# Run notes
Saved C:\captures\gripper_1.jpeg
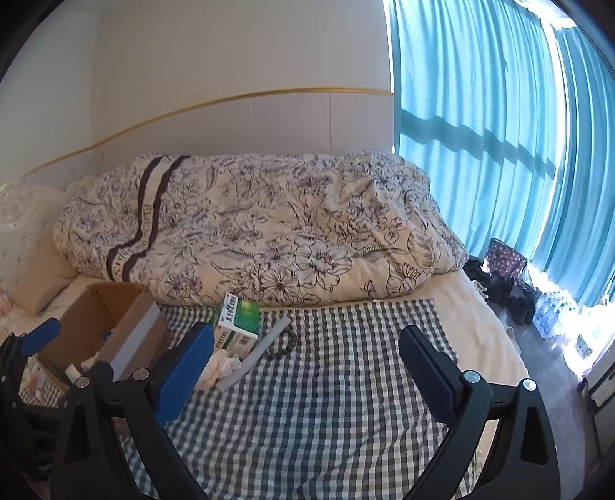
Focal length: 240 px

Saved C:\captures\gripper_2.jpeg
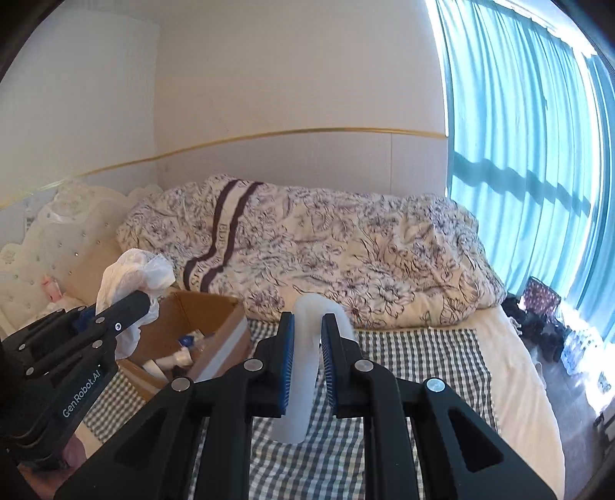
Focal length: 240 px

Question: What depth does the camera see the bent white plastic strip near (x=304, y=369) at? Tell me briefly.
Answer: Approximately 0.125m.

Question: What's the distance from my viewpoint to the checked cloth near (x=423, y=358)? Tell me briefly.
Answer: Close to 0.483m.

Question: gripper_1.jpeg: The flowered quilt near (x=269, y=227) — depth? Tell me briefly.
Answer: Estimated at 0.670m.

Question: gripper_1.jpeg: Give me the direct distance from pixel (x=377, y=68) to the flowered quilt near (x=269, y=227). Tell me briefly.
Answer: ~1.023m

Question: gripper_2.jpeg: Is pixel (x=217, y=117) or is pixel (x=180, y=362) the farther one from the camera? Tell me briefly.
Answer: Pixel (x=217, y=117) is farther.

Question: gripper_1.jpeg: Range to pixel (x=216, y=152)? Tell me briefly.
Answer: I'd say 1.153m.

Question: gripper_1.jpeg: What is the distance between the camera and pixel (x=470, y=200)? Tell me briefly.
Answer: Roughly 1.257m.

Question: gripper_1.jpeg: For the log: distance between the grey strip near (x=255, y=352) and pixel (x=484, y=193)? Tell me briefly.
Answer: Looks like 1.653m.

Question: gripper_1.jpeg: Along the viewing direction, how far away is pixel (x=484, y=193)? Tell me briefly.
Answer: Its depth is about 1.231m.

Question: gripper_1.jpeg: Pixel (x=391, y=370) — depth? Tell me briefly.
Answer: Somewhere near 0.371m.

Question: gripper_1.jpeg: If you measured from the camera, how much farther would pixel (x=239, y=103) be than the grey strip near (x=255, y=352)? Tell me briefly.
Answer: Pixel (x=239, y=103) is 0.598m farther back.

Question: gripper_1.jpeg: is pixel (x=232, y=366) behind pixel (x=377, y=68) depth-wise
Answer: Nope.

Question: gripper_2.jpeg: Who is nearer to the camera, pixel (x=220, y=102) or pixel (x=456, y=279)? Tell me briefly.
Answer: That's pixel (x=456, y=279).

